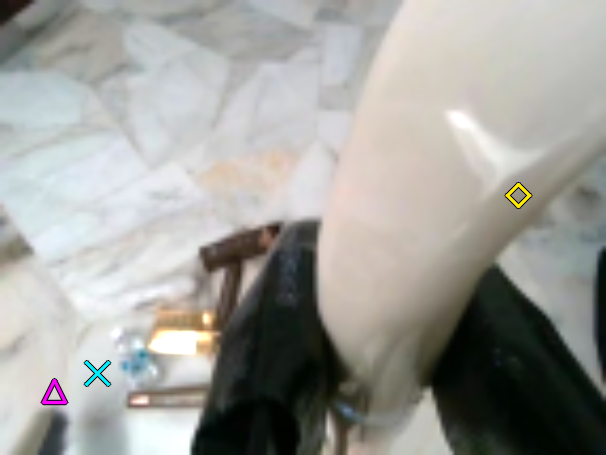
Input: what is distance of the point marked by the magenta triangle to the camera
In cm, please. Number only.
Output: 77.0
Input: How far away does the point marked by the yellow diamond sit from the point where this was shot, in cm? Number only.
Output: 6.3
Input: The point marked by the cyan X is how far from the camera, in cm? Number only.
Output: 78.2
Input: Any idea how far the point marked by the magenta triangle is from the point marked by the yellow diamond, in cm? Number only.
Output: 94.7
